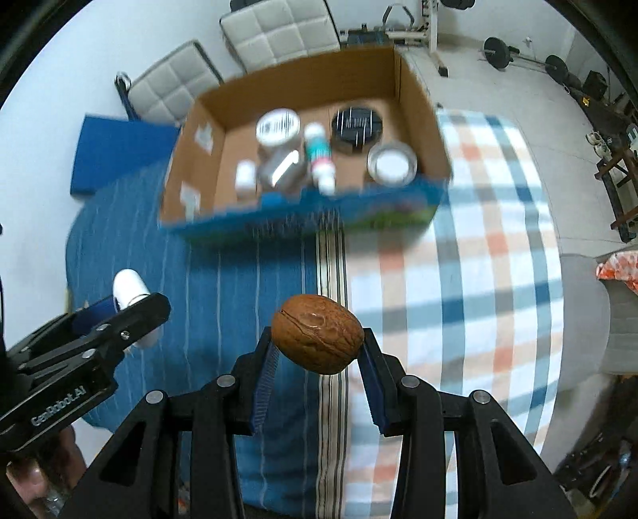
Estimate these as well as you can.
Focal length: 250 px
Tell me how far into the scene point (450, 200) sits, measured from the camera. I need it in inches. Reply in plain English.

Depth: 11.2 inches.

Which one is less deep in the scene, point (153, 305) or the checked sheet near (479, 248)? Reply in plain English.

Looks like point (153, 305).

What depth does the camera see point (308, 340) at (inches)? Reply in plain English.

I'd say 3.9 inches.

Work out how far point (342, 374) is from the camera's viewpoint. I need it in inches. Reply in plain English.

It's 11.1 inches away.

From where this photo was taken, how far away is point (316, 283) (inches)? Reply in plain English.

Roughly 12.3 inches from the viewpoint.

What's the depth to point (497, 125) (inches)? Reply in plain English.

Close to 11.0 inches.

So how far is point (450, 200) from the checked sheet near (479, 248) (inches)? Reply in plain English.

I get 2.9 inches.

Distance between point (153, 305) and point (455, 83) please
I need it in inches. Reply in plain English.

I get 71.8 inches.

